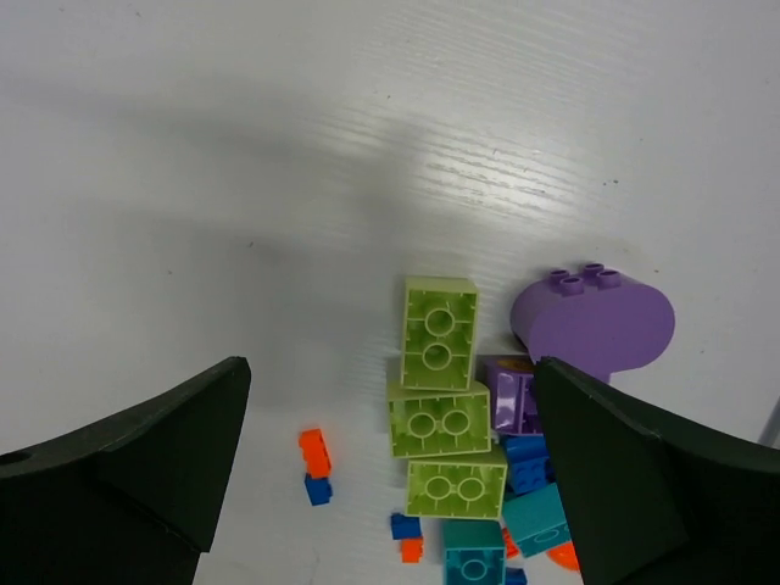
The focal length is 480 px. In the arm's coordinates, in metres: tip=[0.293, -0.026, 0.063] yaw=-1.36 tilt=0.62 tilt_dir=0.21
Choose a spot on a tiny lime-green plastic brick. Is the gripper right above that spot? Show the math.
Tiny lime-green plastic brick: at (440, 307)
Going straight down, the gripper lands at: (391, 303)
Offset right in the image ≈ 0.020 m
Offset up in the image ≈ 0.004 m
Image right, in the arm's axes = (cos(yaw), sin(yaw)) = (cos(-1.36), sin(-1.36)) = (0.209, -0.978)
Image up, in the arm's axes = (-sin(yaw), cos(yaw)) = (0.978, 0.209)
Move = offset right × image right + offset up × image up = 0.020 × (0.209, -0.978) + 0.004 × (0.978, 0.209) = (0.008, -0.019) m
Target = tip + move = (0.293, -0.026) + (0.008, -0.019) = (0.301, -0.045) m
Length of the move = √(0.008² + (-0.019)²) = 0.021 m
Lined up (within 0.02 m)? 0.021 ≥ 0.02, so no
